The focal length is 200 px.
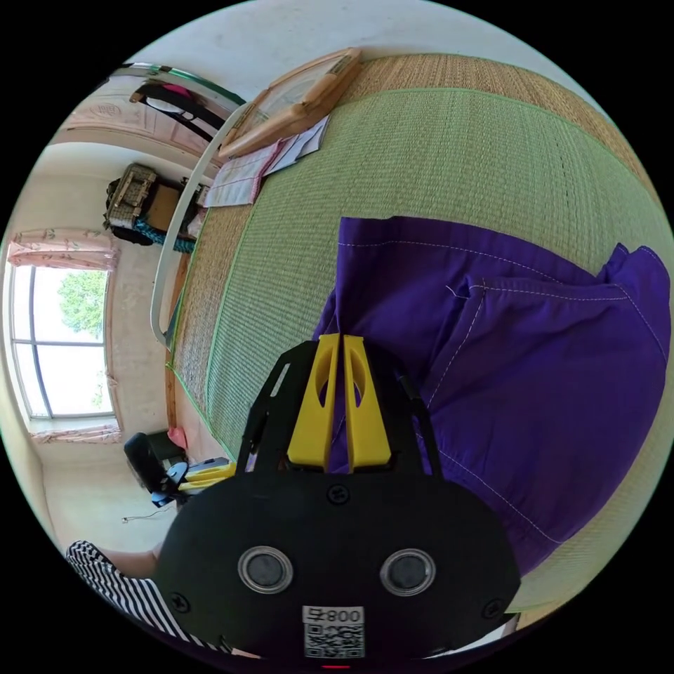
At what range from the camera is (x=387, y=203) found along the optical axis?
0.193 m

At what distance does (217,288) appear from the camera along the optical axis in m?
0.408

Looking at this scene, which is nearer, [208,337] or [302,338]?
[302,338]

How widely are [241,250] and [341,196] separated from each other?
0.798 ft

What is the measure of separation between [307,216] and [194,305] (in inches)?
17.33

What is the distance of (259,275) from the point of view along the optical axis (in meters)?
0.313

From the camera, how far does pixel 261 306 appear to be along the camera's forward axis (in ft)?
1.010

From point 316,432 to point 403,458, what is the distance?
0.105ft

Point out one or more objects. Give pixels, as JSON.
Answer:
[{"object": "flat wooden-framed board", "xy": [298, 98]}]

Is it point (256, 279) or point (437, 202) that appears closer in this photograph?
point (437, 202)

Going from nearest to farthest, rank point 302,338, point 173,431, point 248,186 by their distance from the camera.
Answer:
point 302,338, point 248,186, point 173,431

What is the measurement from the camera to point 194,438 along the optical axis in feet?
7.172

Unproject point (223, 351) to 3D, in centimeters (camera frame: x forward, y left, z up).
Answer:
(36.3, 24.0, -1.9)

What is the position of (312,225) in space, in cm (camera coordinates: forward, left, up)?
(25.2, 4.2, 16.5)

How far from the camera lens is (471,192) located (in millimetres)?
143

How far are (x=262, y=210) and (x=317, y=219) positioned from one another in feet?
0.563

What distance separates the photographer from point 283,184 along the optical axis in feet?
0.977

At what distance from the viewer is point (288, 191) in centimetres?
28.6
